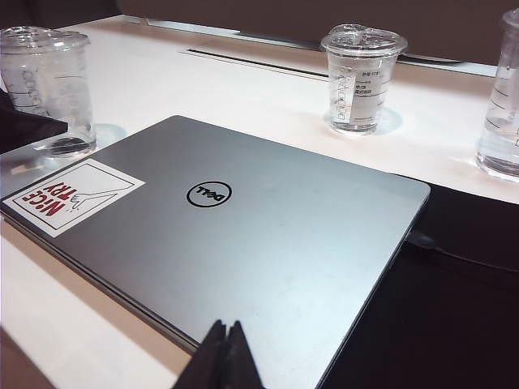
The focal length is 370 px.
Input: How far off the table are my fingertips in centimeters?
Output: 12.4 centimetres.
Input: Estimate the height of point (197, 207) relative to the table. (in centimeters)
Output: 2.0 centimetres.
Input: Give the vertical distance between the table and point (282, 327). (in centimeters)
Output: 1.8 centimetres.
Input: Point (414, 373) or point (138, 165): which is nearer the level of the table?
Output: Point (414, 373).
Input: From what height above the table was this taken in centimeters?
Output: 20.9 centimetres.
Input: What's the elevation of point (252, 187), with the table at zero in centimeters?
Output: 2.1 centimetres.
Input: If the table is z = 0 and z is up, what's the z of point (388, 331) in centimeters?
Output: 0.0 centimetres.
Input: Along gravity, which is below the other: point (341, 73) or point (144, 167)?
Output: Point (144, 167).
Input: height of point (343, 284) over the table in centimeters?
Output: 2.0 centimetres.
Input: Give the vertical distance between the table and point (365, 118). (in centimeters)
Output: 2.2 centimetres.
